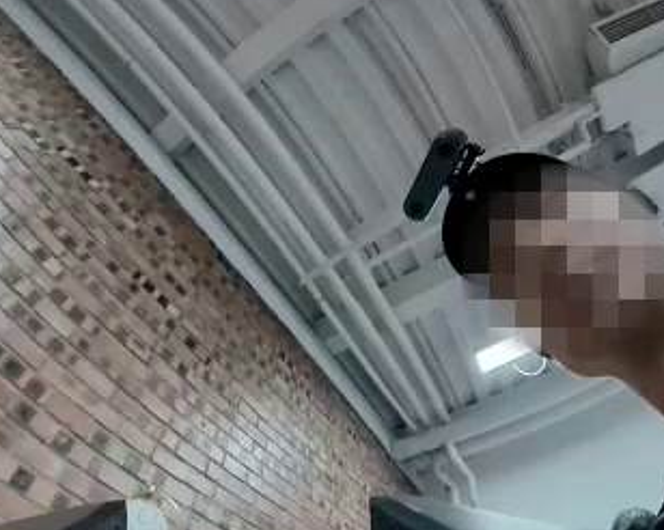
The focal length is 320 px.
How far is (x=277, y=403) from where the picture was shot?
1351 millimetres

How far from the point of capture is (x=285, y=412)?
138.0 centimetres

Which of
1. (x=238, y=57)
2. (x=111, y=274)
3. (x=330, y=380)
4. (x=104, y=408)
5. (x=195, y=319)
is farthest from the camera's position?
(x=330, y=380)

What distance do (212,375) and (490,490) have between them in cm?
278.0

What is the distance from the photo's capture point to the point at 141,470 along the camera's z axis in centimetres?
60.9

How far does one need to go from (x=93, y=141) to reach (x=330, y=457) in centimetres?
192.6

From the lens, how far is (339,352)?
2.376 meters

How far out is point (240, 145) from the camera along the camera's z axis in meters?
1.560

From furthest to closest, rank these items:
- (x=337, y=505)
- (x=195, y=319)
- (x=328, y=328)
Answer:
(x=328, y=328), (x=337, y=505), (x=195, y=319)

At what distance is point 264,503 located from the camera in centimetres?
93.2

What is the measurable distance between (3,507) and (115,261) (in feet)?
2.623

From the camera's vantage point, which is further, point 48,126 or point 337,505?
point 337,505

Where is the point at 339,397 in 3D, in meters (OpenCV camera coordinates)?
(0.074, 0.876, 2.069)

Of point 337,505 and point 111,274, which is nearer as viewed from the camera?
point 111,274

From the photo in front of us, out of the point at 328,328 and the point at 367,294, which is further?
the point at 328,328

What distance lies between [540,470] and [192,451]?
297.6 cm

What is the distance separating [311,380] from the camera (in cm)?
179.9

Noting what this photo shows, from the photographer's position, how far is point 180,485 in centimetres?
68.2

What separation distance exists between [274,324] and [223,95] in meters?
1.215

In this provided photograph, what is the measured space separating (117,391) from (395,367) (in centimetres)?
186.8

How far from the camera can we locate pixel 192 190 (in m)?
1.671

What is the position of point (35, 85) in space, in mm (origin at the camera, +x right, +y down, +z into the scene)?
(-1158, -850, 975)

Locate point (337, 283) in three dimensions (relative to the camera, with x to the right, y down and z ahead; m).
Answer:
(0.032, 0.103, 1.895)
